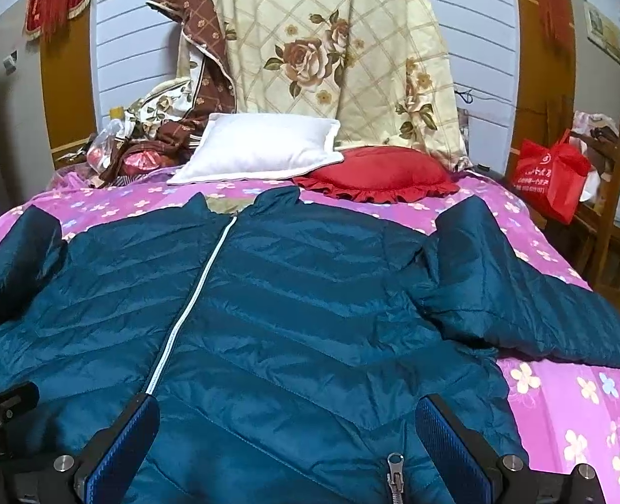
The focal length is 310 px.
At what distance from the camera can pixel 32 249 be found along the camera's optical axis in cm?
28.0

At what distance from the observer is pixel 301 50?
852 millimetres

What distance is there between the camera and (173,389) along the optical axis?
0.185 meters

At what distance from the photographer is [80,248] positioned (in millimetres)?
366

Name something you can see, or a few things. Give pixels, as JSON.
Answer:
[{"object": "bed", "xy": [590, 434]}]

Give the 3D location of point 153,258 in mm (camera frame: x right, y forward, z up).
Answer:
(-194, 350, -3)

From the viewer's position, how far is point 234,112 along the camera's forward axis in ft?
3.110

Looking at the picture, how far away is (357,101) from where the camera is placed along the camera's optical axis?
0.966 metres

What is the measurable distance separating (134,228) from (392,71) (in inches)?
37.27

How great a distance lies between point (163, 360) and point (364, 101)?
1.023m

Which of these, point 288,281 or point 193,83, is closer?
point 288,281

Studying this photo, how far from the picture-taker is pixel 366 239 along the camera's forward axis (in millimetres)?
402

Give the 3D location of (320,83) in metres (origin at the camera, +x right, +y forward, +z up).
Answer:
(0.045, 0.910, 0.561)

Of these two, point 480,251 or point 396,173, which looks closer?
point 480,251

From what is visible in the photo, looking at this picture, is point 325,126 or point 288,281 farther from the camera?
point 325,126

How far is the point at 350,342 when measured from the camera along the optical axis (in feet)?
0.790

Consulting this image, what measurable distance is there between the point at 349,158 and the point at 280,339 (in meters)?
0.542

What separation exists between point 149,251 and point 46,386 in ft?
0.741
